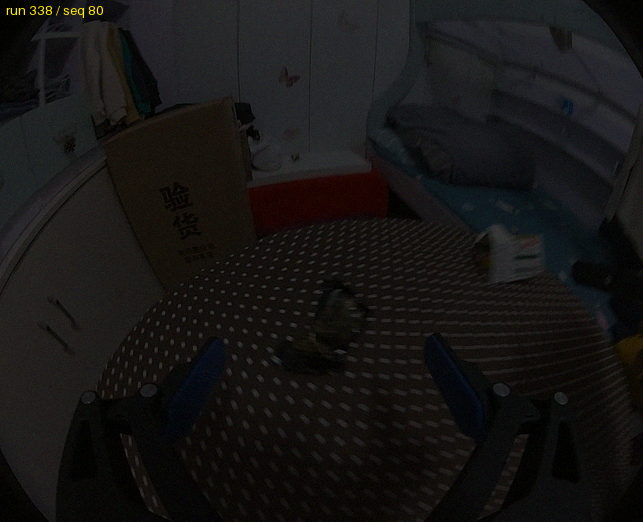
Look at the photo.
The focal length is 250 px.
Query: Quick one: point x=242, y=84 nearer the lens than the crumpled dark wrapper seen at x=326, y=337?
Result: No
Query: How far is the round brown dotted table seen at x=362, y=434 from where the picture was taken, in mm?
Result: The camera is 127 millimetres from the round brown dotted table seen at x=362, y=434.
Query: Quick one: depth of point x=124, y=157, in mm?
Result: 525 millimetres or so.
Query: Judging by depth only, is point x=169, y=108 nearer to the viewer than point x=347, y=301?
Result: No
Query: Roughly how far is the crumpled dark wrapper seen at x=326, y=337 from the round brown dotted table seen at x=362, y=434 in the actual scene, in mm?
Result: Roughly 69 millimetres.
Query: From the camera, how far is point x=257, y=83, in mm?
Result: It's roughly 1042 millimetres from the lens.
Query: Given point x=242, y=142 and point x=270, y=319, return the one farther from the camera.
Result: I'd go with point x=242, y=142.
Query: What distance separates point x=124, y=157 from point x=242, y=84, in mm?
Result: Just about 838 millimetres.
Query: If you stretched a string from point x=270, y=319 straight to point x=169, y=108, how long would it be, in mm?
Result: Around 1275 millimetres.
